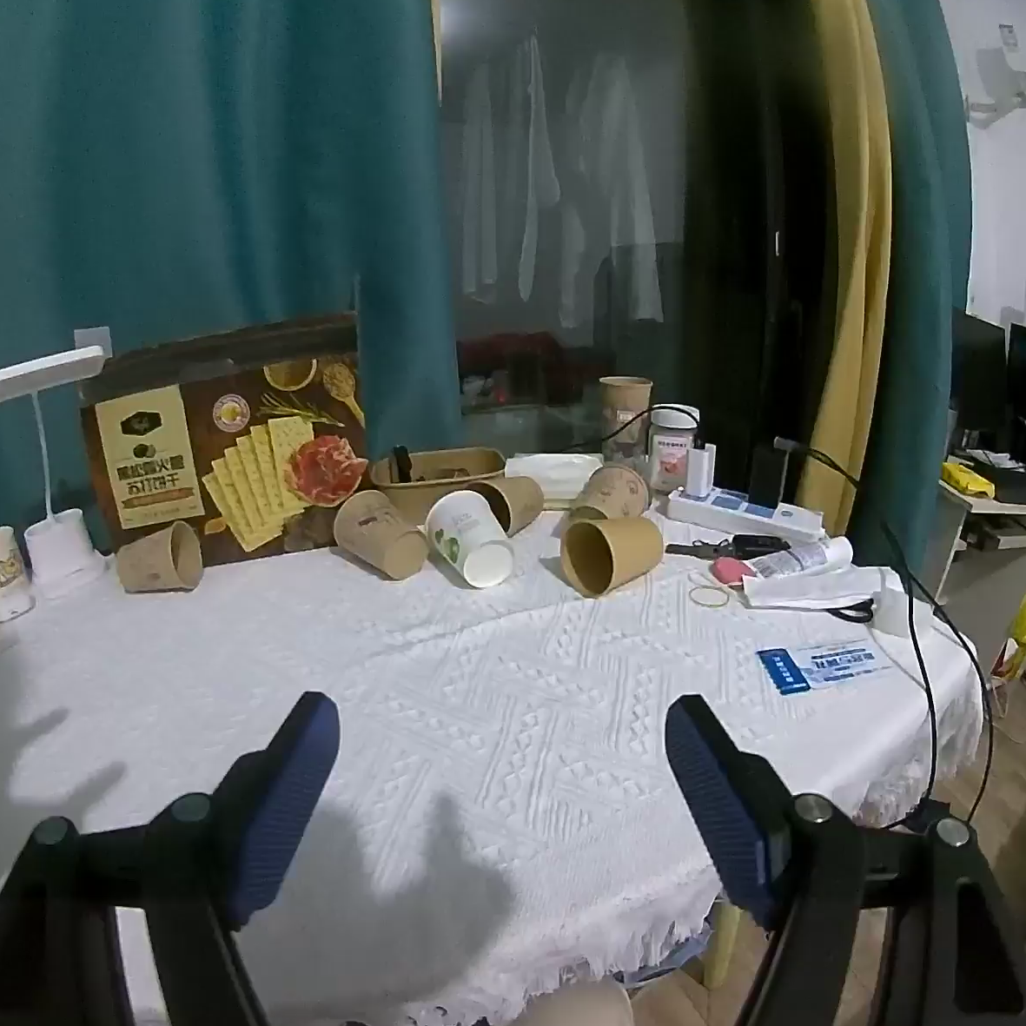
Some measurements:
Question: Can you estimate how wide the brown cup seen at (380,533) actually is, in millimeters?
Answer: Approximately 64 millimeters.

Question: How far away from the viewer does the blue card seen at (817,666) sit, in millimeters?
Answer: Approximately 378 millimeters.

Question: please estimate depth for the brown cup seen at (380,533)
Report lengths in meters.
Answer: Approximately 0.52 meters.

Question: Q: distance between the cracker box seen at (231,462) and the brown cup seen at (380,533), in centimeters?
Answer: Approximately 20 centimeters.

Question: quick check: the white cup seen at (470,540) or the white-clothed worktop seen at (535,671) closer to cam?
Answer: The white-clothed worktop.

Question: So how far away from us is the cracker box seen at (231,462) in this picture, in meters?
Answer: Approximately 0.53 meters.

